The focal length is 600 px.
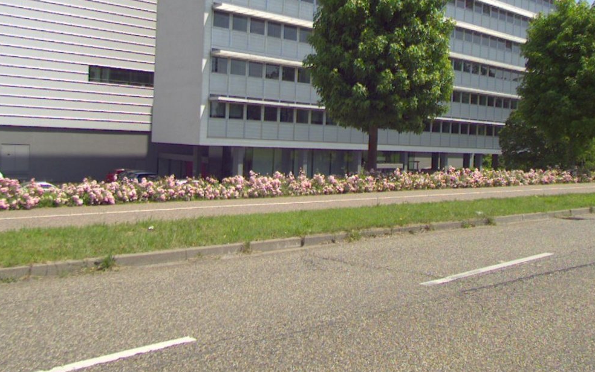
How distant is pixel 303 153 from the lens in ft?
174

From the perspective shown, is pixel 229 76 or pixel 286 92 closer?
pixel 229 76

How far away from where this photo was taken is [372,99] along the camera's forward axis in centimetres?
1836

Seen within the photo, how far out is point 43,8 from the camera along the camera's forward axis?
52.2m

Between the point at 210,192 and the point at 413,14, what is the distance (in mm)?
8443

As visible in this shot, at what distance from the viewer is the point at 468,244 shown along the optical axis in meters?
9.34

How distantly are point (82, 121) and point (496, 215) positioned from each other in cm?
5018

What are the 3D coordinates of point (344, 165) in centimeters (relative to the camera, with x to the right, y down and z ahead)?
(132, -57, 1734)

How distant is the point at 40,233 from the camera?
27.7 feet

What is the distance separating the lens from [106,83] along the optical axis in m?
57.0

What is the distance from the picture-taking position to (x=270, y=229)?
926 cm

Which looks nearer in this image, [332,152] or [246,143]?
[246,143]

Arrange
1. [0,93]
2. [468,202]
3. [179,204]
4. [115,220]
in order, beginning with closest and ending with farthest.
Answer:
[115,220]
[179,204]
[468,202]
[0,93]

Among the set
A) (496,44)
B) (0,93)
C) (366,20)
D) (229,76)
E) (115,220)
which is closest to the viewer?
(115,220)

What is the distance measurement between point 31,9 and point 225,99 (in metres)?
21.2

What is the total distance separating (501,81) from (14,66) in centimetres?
5436

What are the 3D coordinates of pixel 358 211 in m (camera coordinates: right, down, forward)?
(1.13, 0.45, 11.51)

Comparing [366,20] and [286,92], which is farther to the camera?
[286,92]

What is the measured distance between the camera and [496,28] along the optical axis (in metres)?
69.2

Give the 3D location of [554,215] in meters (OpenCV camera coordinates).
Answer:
(5.63, 0.59, 13.71)

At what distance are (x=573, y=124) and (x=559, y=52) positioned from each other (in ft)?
10.0

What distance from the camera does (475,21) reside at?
68.8 metres

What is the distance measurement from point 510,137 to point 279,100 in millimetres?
21110
